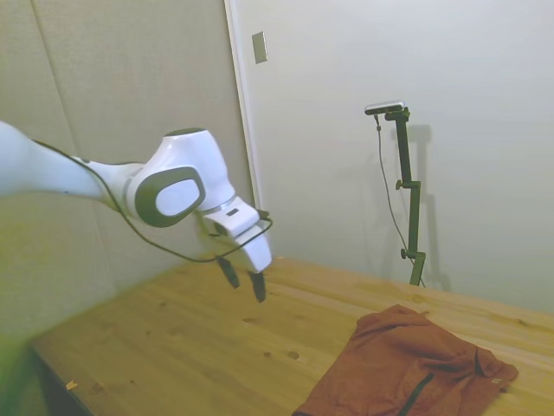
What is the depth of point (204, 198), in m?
0.558
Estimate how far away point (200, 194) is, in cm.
54.4
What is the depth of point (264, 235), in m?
0.591
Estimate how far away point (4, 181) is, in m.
0.391
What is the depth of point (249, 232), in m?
0.580
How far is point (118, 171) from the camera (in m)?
0.578
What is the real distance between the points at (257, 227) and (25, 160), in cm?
33.2
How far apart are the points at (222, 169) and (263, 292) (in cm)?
25.5
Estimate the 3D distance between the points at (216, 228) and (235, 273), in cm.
17.9
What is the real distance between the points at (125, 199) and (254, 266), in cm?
23.2
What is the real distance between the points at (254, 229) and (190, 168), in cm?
14.4
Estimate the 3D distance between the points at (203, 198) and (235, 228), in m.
0.070
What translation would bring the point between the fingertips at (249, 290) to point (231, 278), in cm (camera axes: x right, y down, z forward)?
-3.9, -2.2, 1.5
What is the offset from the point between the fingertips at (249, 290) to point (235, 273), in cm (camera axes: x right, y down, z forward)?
-3.3, -3.2, 1.9
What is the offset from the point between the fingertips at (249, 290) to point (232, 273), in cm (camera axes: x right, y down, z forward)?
-3.7, -3.3, 1.4
